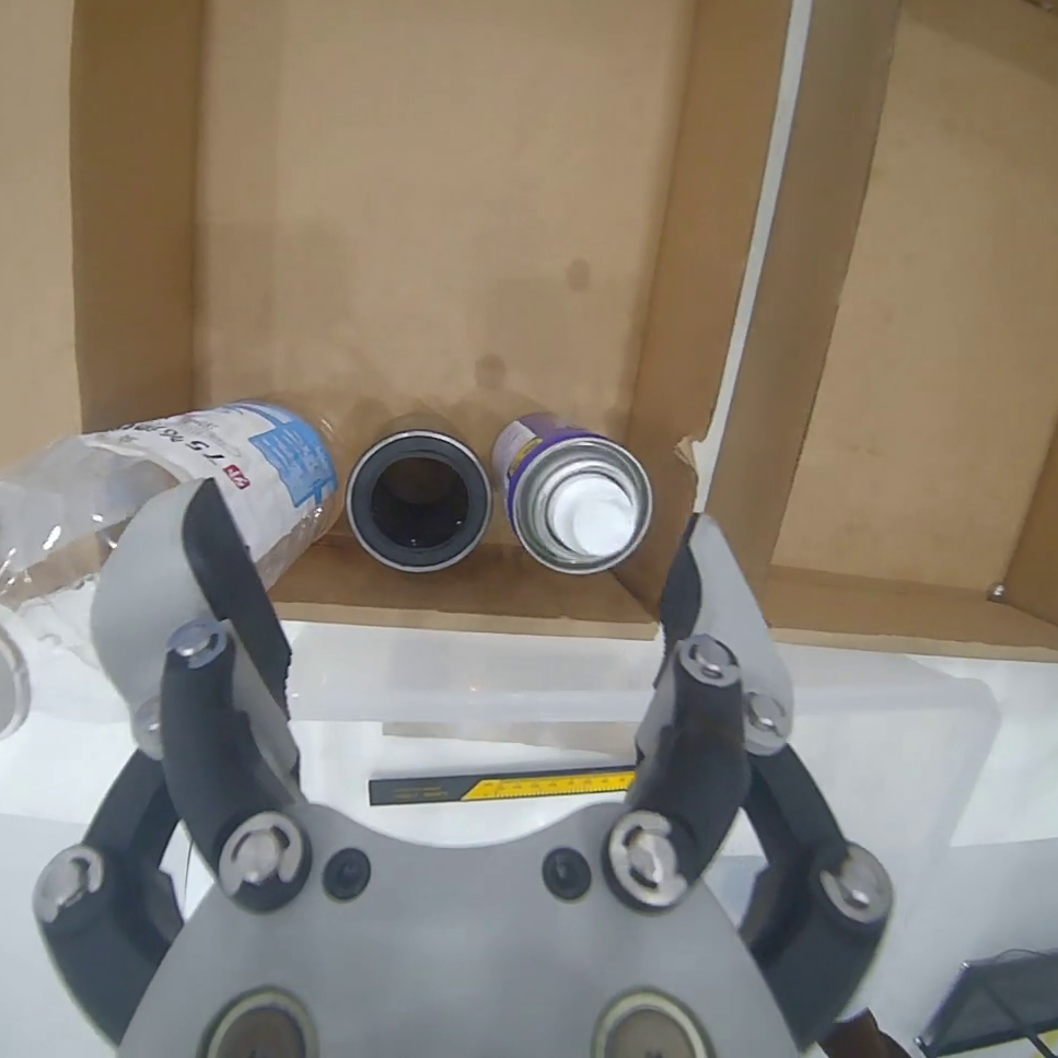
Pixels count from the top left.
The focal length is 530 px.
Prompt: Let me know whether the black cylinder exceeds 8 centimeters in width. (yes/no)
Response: No

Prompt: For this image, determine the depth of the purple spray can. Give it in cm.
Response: 14.8 centimeters

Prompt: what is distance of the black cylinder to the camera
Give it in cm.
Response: 19.6 centimeters

